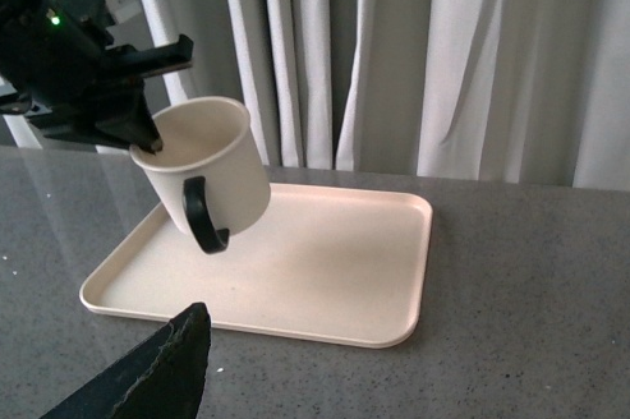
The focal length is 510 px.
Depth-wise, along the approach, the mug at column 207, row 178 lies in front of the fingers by 10.2 inches.
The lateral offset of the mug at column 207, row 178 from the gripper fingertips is 5.4 inches left.
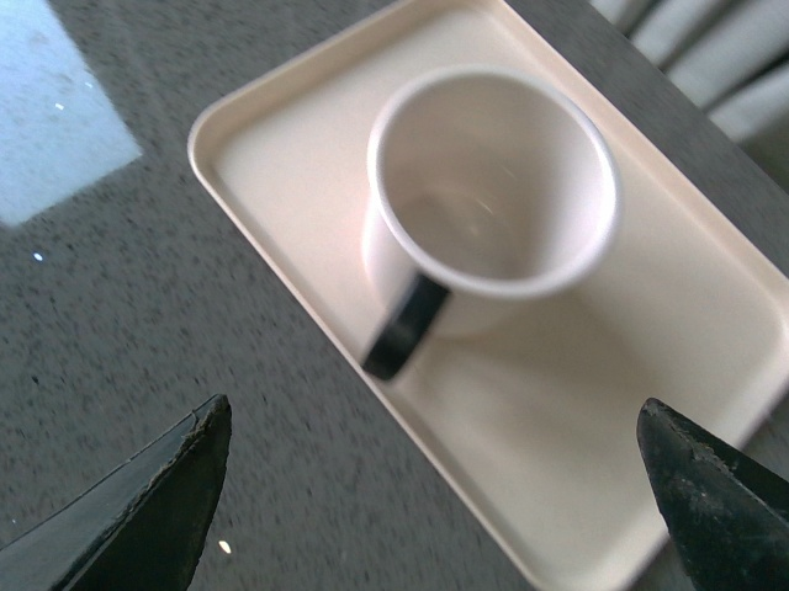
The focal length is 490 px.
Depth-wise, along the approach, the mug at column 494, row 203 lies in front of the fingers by 7.1 inches.
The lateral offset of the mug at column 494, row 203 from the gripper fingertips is 1.8 inches right.
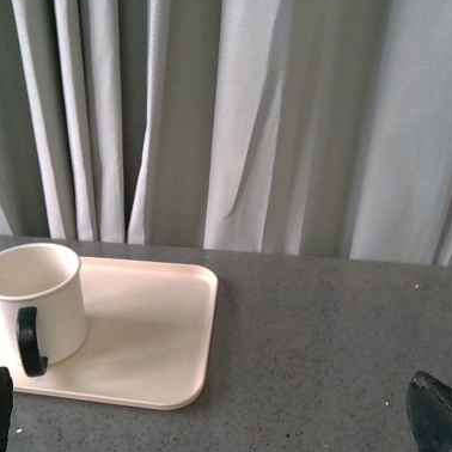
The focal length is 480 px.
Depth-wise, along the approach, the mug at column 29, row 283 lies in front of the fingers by 13.6 inches.
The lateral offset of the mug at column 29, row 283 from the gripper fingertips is 6.1 inches left.
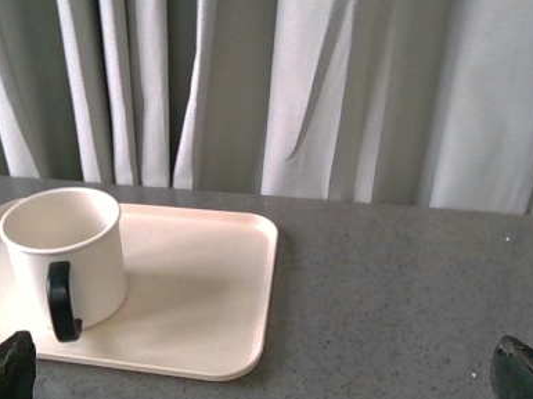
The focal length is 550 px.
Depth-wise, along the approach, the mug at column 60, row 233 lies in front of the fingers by 13.6 inches.
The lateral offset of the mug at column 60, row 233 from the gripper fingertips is 5.9 inches left.
